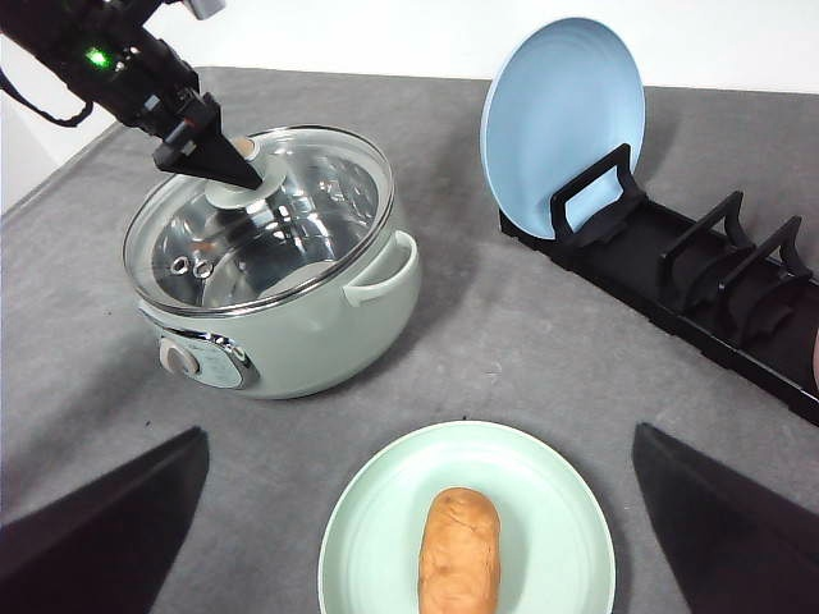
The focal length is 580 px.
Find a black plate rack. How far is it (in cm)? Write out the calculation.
Location: (669, 280)
Endpoints: (656, 323), (738, 192)
Apparent span = √((738 - 656)² + (323 - 192)²) = 155 px
Real span ≈ 12.8 cm
Distance = focal length × real span / apparent span = 580 × 12.8 / 155 = 47.9 cm
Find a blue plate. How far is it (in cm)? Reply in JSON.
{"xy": [564, 101], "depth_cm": 56.0}
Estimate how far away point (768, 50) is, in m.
0.668
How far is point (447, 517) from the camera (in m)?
0.381
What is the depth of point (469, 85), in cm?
83.7
